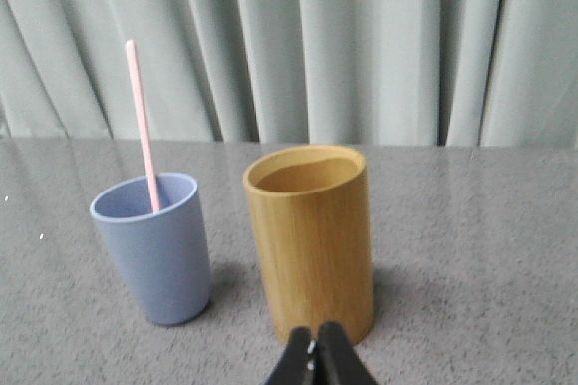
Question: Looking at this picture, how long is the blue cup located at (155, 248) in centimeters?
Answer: Best guess, 12.2 centimeters.

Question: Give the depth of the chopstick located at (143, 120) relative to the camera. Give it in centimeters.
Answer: About 39.9 centimeters from the camera.

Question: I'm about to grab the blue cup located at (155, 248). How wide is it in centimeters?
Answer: I'd estimate 6.8 centimeters.

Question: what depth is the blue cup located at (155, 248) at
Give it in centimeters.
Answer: I'd estimate 35.2 centimeters.

